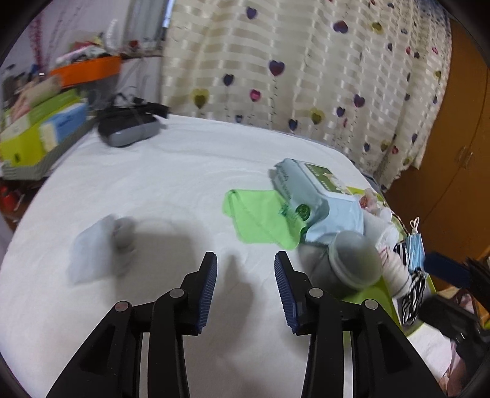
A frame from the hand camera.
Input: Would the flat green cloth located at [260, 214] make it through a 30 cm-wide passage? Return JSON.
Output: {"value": true}
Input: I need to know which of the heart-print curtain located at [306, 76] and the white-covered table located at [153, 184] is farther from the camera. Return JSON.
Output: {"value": "heart-print curtain"}
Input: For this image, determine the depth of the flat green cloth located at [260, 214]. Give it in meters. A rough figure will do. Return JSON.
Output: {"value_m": 0.26}
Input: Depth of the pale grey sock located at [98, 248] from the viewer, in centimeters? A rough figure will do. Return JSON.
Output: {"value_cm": 13}
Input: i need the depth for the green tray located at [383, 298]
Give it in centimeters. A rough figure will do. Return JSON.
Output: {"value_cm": 13}
